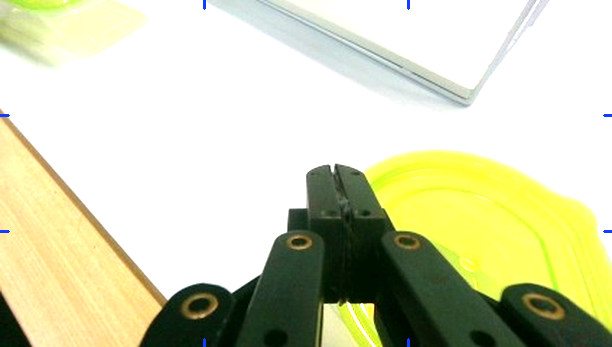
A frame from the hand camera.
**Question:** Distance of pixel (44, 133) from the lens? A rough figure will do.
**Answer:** The distance between the camera and pixel (44, 133) comes out to 230 mm.

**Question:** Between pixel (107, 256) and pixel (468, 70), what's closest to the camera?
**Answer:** For pixel (107, 256) versus pixel (468, 70), closer to the camera is pixel (107, 256).

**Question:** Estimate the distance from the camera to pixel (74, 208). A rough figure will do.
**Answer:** The camera sees pixel (74, 208) at a depth of 199 mm.

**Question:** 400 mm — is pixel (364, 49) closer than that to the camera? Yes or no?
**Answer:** Yes

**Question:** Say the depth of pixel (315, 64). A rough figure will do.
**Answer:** The camera is separated from pixel (315, 64) by 280 mm.

